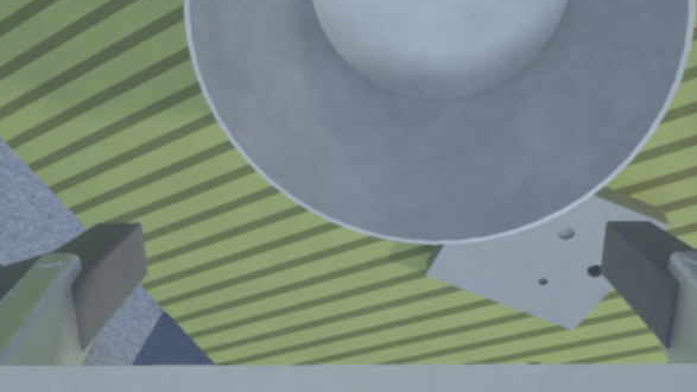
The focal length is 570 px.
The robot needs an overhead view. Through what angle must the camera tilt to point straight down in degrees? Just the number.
39
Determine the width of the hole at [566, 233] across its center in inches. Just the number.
0.5
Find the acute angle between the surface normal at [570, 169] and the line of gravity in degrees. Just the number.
86
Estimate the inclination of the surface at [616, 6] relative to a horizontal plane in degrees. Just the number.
73
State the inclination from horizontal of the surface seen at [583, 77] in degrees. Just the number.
73
